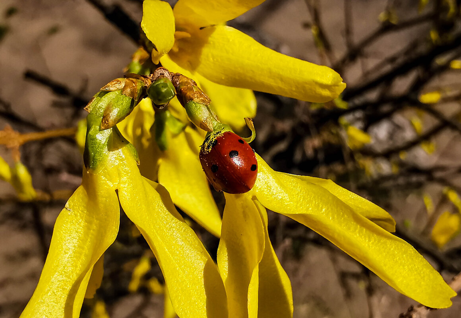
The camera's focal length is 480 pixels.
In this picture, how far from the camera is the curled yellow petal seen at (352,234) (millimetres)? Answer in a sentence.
Measured from the camera, the curled yellow petal seen at (352,234) is 45mm away.
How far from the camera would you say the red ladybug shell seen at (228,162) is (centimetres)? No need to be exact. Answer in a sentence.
The red ladybug shell seen at (228,162) lies at roughly 4cm from the camera.
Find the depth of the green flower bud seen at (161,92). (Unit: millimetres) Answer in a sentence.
From the viewpoint of this photo, the green flower bud seen at (161,92) is 47mm away.
